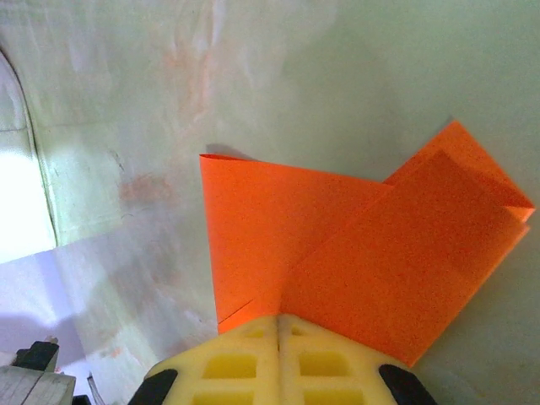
Query: What's the z-distance of the spot at (336, 116) from the camera?
A) 101 mm B) 64 mm
Result: B
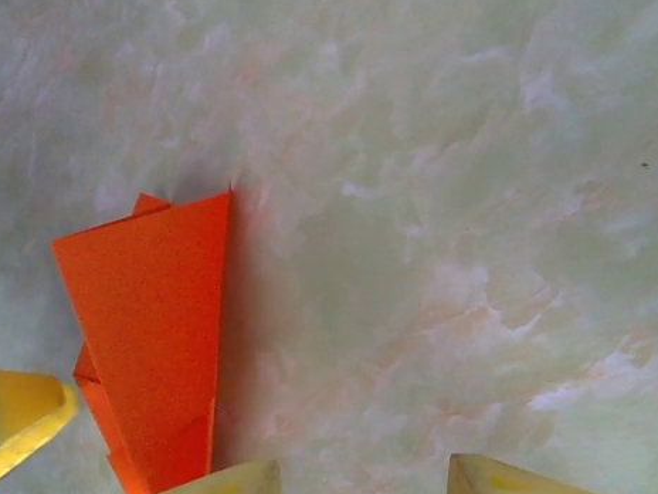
Query: What's the z-distance of the spot at (609, 244) from the camera?
A) 520 mm B) 166 mm C) 294 mm D) 921 mm
Result: B
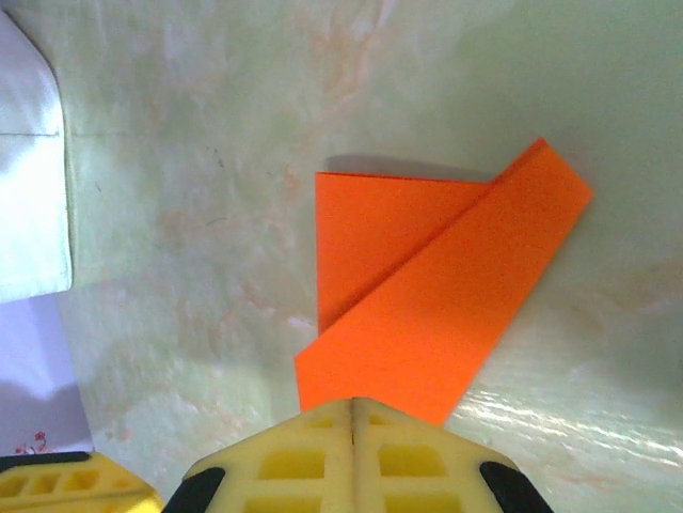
Query: What's the z-distance of the spot at (432, 144) from the camera?
A) 15 mm B) 58 mm C) 30 mm D) 114 mm
Result: D
